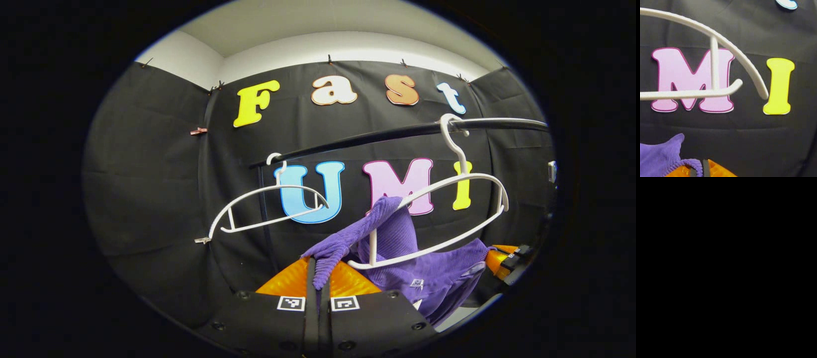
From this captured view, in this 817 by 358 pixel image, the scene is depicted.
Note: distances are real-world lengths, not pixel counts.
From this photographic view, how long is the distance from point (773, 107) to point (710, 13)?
0.566 m

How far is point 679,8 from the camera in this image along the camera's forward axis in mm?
618

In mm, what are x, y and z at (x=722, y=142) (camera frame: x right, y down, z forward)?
(-21, 269, 671)

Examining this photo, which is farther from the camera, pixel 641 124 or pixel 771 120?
pixel 771 120

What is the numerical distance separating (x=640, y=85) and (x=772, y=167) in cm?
80.0

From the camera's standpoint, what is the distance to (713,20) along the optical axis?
655 millimetres

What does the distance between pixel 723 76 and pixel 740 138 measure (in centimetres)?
32.3

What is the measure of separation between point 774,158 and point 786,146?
91 mm

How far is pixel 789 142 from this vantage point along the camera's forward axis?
763 mm

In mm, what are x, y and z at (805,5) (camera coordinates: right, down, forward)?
(512, -570, 793)

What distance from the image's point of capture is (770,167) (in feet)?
2.429

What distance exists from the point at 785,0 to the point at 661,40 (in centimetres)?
72.6

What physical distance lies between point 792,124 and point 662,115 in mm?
627

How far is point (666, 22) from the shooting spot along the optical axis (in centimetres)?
60.6

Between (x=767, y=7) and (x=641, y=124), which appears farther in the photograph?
(x=767, y=7)

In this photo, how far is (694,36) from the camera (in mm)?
636

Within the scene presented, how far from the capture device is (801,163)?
0.801 meters

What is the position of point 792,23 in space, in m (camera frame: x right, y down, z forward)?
(0.364, -0.389, 0.758)

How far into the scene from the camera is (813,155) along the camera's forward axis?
0.795 metres

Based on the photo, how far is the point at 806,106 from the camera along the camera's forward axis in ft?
2.567
